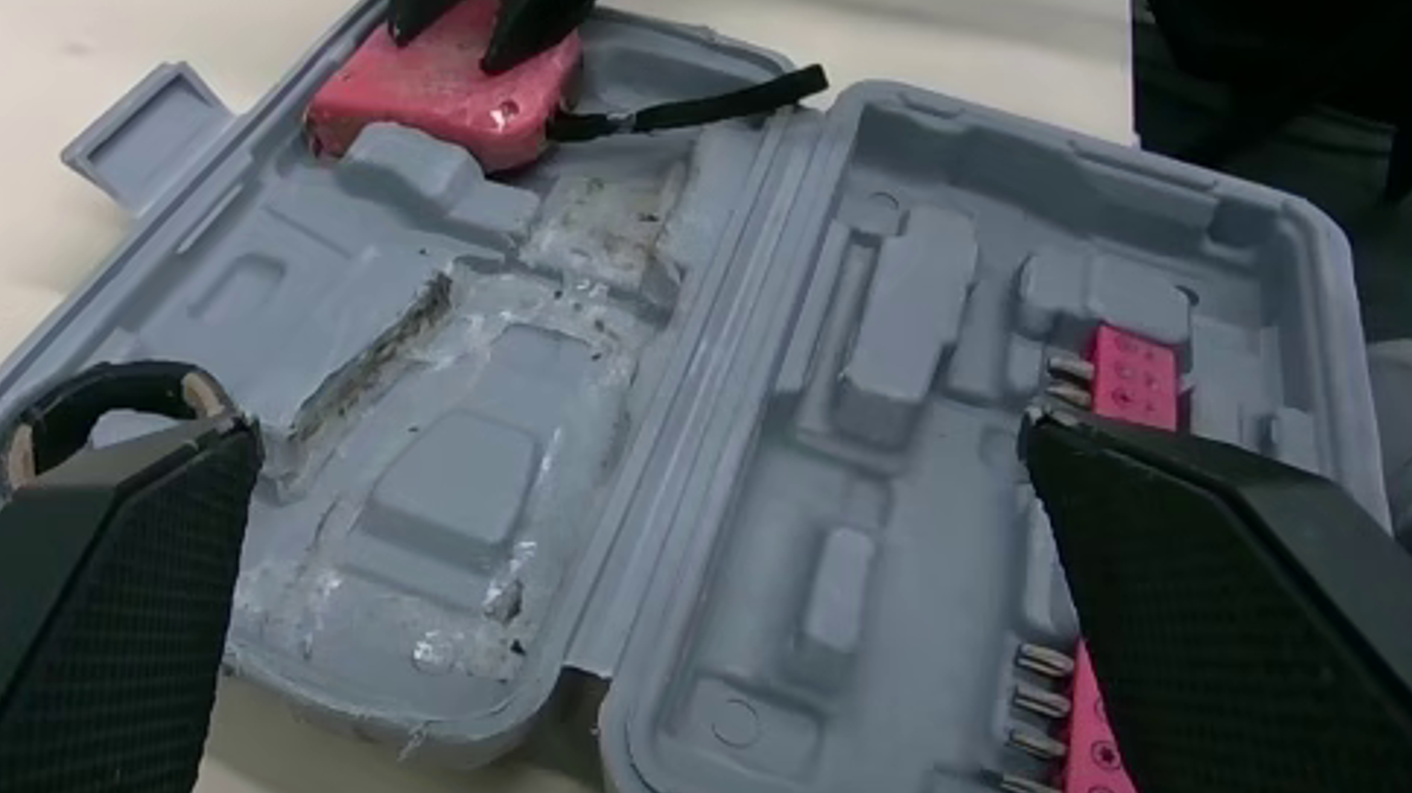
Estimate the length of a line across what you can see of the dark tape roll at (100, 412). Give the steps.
Actual size: about 3.7 cm
Endpoints: (7, 444), (209, 375)
Apparent size = sqrt((209 - 7)^2 + (444 - 375)^2) = 213 px
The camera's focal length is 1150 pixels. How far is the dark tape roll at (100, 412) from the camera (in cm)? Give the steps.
Distance from the camera = focal length * actual size / apparent size = 1150 * 3.7 / 213 = 20.0 cm
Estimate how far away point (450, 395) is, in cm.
23.3
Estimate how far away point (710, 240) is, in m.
0.255
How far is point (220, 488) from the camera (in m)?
0.091
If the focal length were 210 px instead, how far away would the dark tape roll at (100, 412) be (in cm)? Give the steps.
Distance from the camera = focal length * actual size / apparent size = 210 * 3.7 / 213 = 3.6 cm
